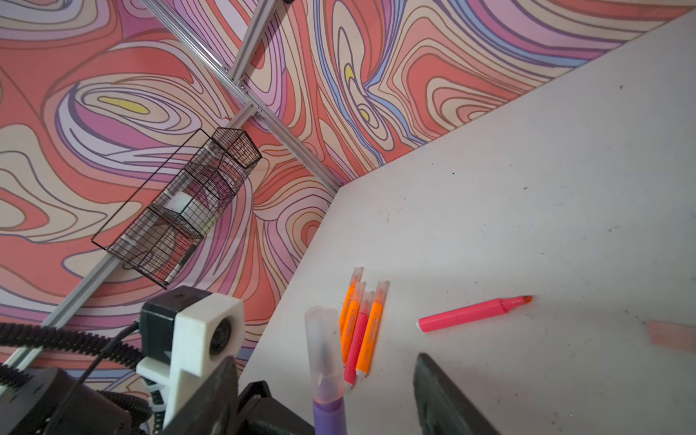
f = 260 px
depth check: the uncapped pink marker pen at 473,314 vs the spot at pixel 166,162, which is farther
The spot at pixel 166,162

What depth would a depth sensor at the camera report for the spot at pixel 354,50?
59.7 centimetres

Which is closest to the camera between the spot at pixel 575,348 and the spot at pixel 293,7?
The spot at pixel 575,348

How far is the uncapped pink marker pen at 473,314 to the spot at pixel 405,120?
49.0 centimetres

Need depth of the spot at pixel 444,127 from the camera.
63.9 centimetres

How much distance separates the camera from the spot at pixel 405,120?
66.6 centimetres

